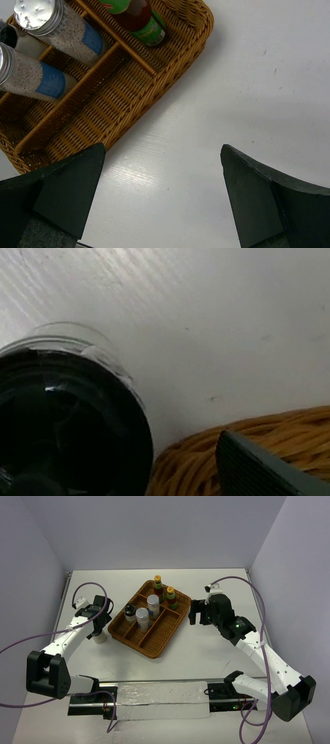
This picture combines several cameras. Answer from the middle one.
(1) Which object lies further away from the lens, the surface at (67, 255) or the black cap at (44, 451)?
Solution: surface at (67, 255)
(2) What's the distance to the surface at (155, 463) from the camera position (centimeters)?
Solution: 23.8
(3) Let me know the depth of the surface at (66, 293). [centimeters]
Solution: 22.9
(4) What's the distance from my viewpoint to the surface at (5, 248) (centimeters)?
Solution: 22.2
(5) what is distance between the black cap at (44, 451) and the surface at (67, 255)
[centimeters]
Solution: 12.6
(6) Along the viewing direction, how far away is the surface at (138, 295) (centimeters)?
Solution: 23.3
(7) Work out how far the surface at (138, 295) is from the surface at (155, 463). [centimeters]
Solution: 8.1
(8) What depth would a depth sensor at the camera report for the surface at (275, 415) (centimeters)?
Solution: 25.0
